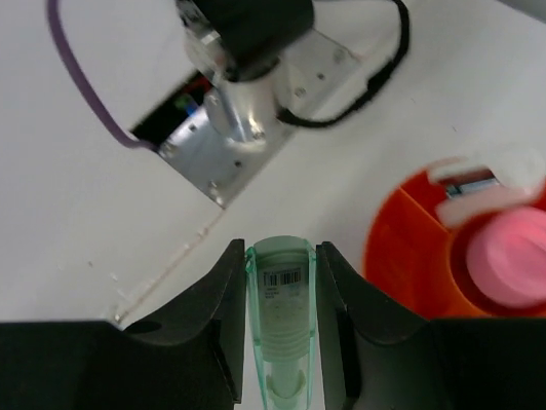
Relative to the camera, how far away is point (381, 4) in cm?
42.0

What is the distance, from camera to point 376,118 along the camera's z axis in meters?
0.377

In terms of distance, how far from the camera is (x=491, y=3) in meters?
0.410

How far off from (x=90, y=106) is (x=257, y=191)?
0.645 ft

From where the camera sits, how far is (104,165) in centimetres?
39.3

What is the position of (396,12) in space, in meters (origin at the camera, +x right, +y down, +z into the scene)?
(0.130, -0.202, 0.414)

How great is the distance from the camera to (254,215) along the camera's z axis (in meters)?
0.359

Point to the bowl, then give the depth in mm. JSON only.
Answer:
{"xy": [411, 254], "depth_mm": 279}

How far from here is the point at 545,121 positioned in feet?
1.163

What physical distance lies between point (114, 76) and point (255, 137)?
0.178 metres

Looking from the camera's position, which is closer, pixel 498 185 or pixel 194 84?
pixel 498 185

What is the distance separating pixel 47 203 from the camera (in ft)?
1.264

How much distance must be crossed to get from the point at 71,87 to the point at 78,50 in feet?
0.162

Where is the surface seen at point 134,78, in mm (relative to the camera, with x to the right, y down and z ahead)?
(-145, -133, 425)

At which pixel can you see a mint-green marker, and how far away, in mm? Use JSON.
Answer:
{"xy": [282, 326], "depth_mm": 146}

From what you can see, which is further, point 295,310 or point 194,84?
point 194,84

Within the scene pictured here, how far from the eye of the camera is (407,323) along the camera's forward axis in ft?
0.234

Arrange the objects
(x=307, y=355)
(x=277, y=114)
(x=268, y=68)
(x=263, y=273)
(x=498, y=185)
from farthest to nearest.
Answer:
1. (x=277, y=114)
2. (x=268, y=68)
3. (x=498, y=185)
4. (x=307, y=355)
5. (x=263, y=273)

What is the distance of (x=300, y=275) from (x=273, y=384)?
5.5 cm
